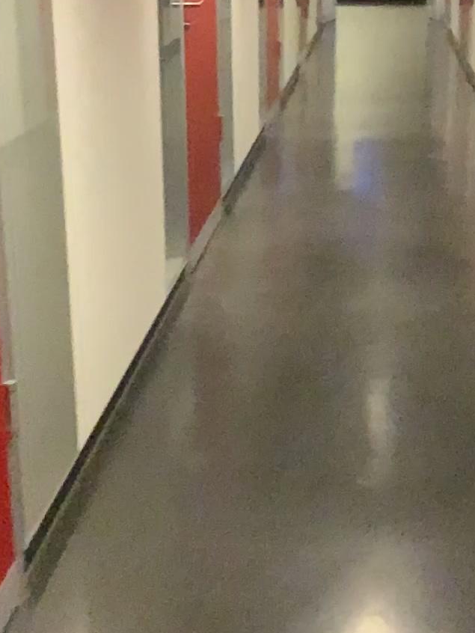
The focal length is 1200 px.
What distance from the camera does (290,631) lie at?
96.1 inches

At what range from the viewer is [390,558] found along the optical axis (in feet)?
8.86

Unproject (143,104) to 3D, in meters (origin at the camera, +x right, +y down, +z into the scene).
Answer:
(-0.32, -0.73, 4.05)

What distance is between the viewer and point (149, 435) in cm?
336

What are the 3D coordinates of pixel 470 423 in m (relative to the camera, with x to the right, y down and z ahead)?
(0.65, 0.30, 3.36)

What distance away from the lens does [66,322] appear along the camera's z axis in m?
2.90

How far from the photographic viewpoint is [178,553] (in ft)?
9.01

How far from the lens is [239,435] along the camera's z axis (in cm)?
334

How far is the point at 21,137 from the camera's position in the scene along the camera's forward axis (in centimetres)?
247

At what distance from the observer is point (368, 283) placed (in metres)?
4.52

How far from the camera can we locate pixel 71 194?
2.93 metres
